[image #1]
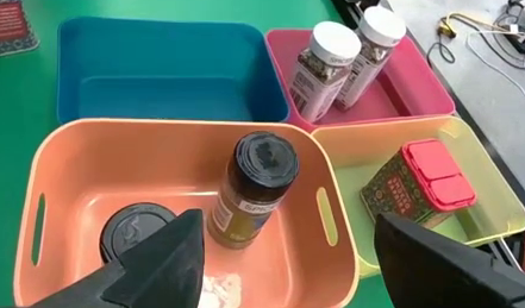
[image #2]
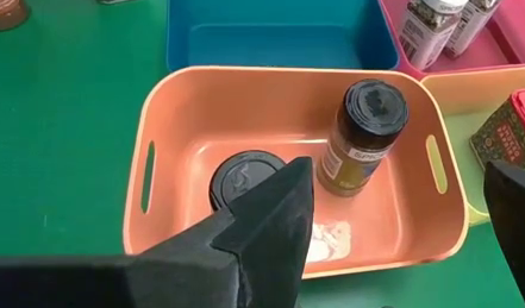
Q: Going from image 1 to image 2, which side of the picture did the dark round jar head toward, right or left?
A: Right
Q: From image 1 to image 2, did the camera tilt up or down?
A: Down
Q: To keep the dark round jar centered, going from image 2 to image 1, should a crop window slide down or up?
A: Down
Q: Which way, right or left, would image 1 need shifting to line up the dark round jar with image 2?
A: Right
